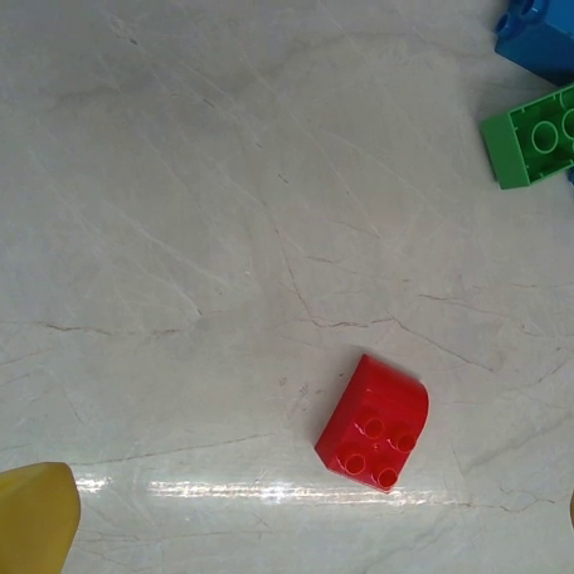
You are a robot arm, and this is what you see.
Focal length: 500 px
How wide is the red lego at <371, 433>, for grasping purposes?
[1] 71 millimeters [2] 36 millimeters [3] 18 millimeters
[2] 36 millimeters
